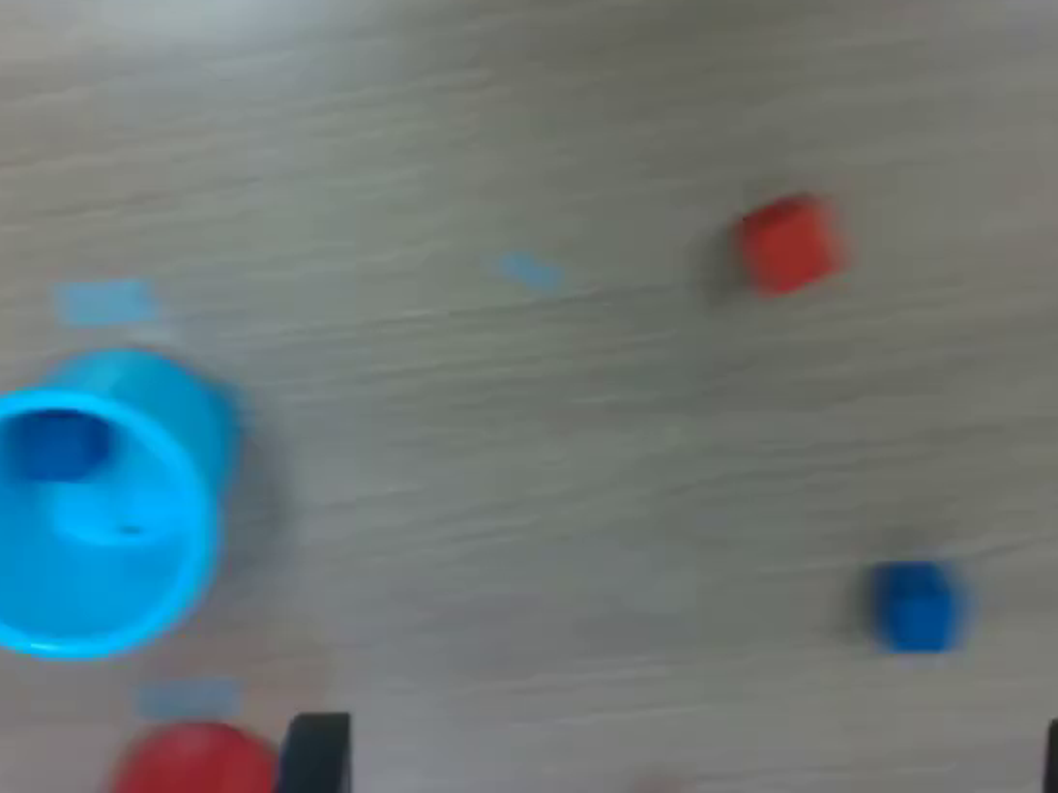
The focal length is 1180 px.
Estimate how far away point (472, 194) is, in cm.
43.2
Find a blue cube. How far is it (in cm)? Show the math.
Pixel: (919, 600)
Opposite edges: (918, 561), (918, 652)
Size in the image = 652 − 561 = 91 px
Physical size ≈ 3.7 cm
Depth = focal length × physical size ÷ size in the image = 1180 × 3.7 ÷ 91 = 48.0 cm
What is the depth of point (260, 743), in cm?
50.7
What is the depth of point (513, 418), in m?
0.461
